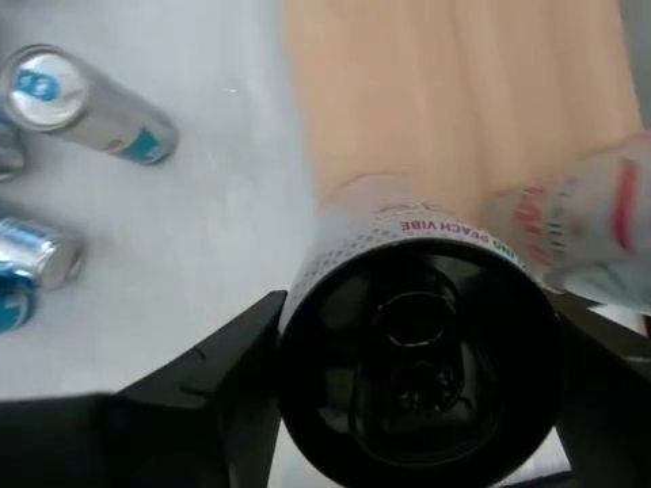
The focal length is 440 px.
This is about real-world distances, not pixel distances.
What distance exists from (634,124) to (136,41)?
1.317ft

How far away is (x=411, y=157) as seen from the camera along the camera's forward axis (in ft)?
0.811

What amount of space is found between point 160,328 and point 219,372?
37.3 cm

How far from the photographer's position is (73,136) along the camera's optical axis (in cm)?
29.3

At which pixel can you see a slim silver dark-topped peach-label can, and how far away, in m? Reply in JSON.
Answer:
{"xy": [417, 358], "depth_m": 0.086}

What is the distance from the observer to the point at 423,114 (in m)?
0.246

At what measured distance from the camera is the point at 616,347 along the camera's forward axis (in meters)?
0.070

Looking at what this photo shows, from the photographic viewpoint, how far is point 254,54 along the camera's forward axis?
1.317 feet

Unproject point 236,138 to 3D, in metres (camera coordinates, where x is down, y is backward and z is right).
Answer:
(-0.094, -0.404, -0.079)

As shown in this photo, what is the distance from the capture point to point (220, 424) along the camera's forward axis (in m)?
0.064

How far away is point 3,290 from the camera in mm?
381

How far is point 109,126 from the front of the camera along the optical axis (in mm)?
304

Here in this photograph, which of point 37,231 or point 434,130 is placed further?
point 37,231

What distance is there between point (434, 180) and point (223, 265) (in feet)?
0.749

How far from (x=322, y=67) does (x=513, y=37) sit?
0.365 ft

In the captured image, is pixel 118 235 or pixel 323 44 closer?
pixel 323 44

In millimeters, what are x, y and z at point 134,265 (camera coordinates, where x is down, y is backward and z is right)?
(19, -412, -169)

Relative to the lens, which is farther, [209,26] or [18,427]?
[209,26]
